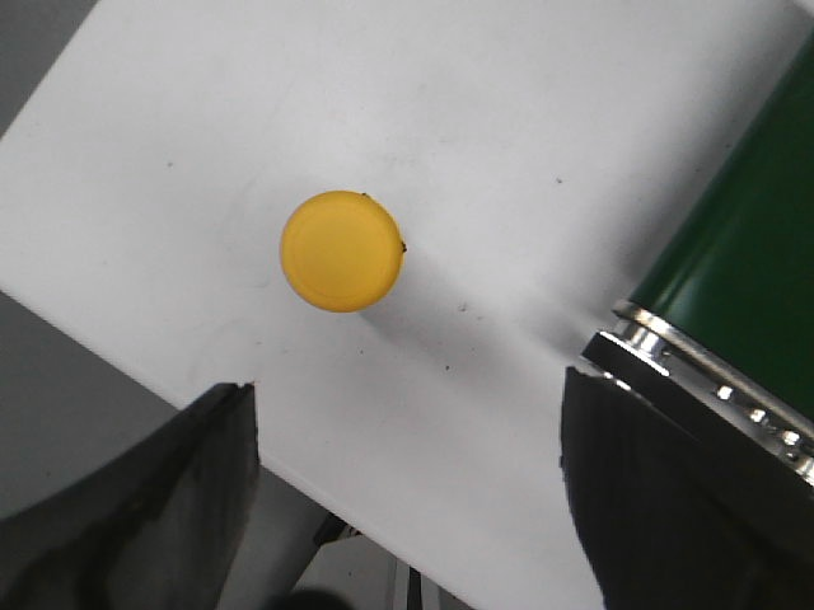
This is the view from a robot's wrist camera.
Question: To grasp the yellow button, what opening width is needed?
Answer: 1.5 inches

